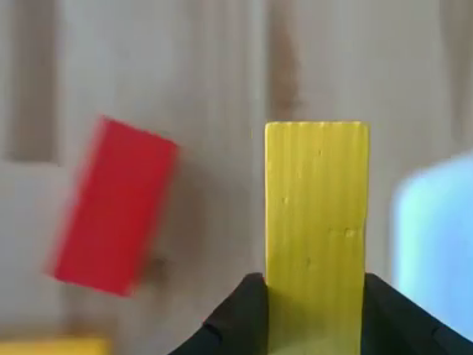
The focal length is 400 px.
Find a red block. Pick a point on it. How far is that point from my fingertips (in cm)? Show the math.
Where the fingertips would meet: pixel (312, 296), depth: about 11.0 cm
Red block: pixel (108, 235), depth: about 14.6 cm
Ahead = object depth - fingertip depth = 14.6 - 11.0 = 3.6 cm
Right of the fingertips: about -7.1 cm
Down from the fingertips: about -1.6 cm
Total distance = sqrt(ahead^2 + right^2 + down^2) = sqrt(3.6^2 + (-7.1)^2 + (-1.6)^2) = 8.1 cm
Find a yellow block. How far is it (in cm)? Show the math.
Pixel: (317, 150)
Opposite edges: (266, 265), (363, 265)
Apparent span = 363 - 266 = 97 px
Actual span: about 2.2 cm
Distance = focal length * actual span / apparent span = 400 * 2.2 / 97 = 9.1 cm
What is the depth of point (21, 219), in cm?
16.4
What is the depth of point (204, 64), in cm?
18.2
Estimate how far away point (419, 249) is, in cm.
21.2
